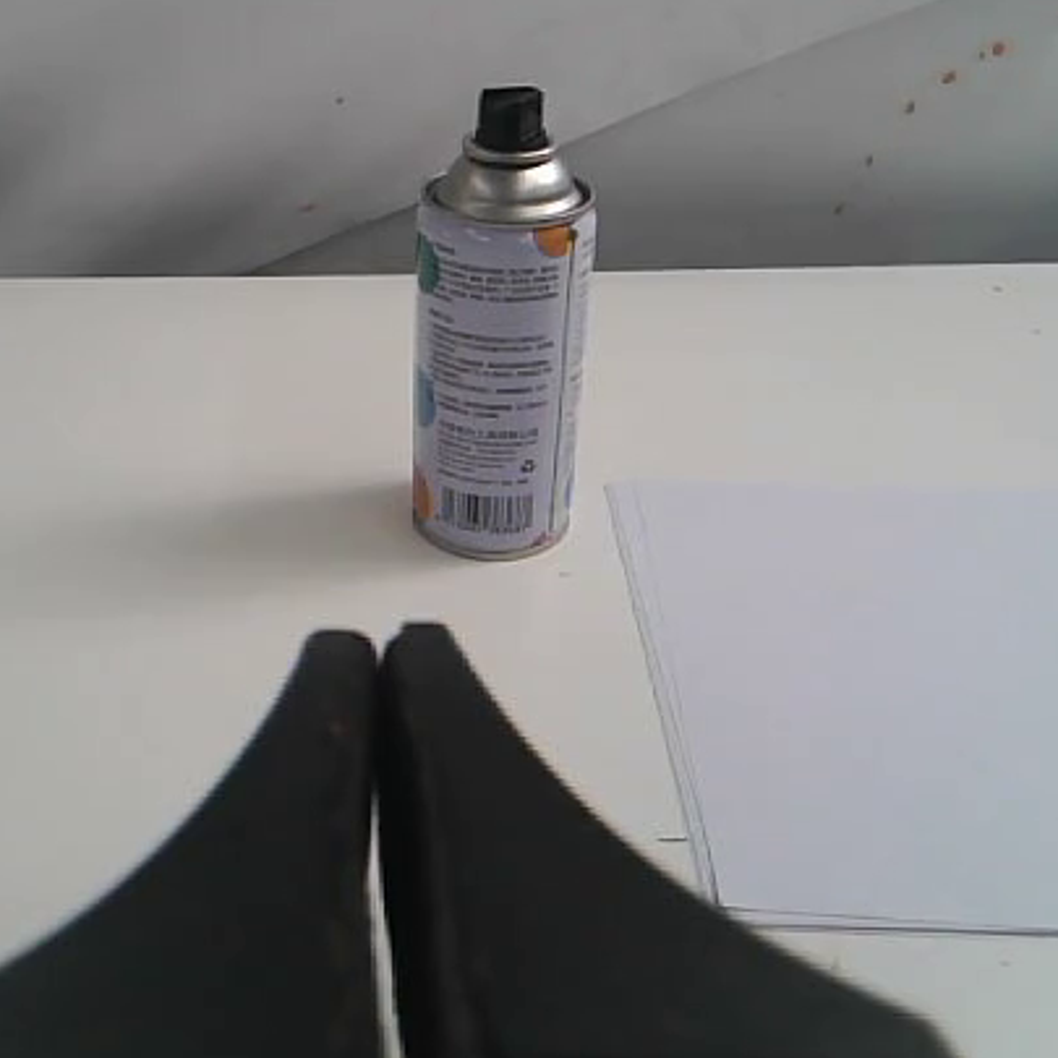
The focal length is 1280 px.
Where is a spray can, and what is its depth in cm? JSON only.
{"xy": [502, 353], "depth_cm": 43.7}
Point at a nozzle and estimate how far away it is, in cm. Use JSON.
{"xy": [508, 116], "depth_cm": 41.7}
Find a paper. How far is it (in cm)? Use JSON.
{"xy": [933, 696], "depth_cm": 40.1}
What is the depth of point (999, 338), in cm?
61.8
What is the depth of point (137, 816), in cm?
36.4
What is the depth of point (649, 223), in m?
0.796
